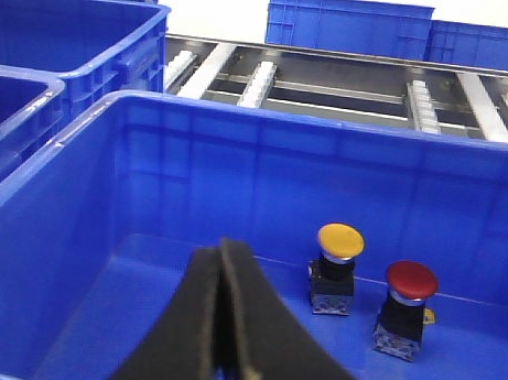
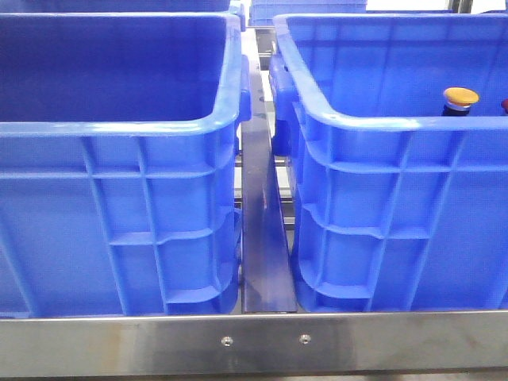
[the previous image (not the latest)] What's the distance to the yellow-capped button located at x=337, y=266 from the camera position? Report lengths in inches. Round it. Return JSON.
{"result_in": 17}

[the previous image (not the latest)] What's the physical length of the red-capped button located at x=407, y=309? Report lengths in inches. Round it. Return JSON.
{"result_in": 3}

